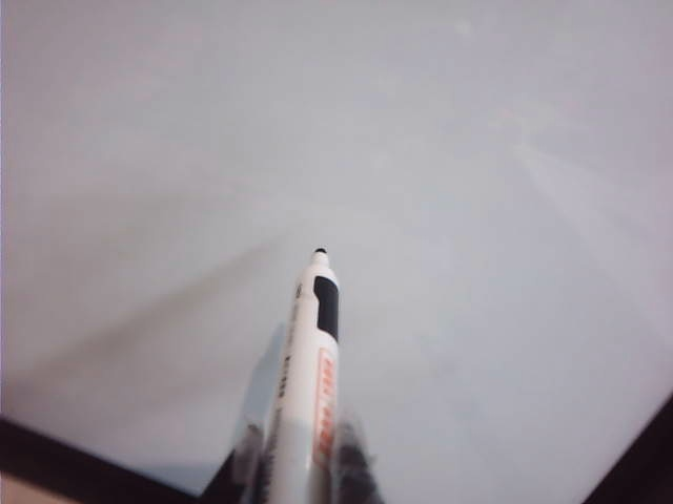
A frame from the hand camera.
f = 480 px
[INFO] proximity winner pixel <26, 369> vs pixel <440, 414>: Pixel <440, 414>.
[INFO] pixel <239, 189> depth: 24.6 centimetres.
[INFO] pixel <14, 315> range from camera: 31.2 centimetres.
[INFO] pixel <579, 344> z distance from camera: 24.3 centimetres.
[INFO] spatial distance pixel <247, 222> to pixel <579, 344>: 18.2 centimetres.
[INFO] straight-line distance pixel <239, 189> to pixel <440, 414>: 16.9 centimetres.
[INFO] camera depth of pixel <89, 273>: 28.7 centimetres.
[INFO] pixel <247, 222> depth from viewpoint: 25.2 centimetres.
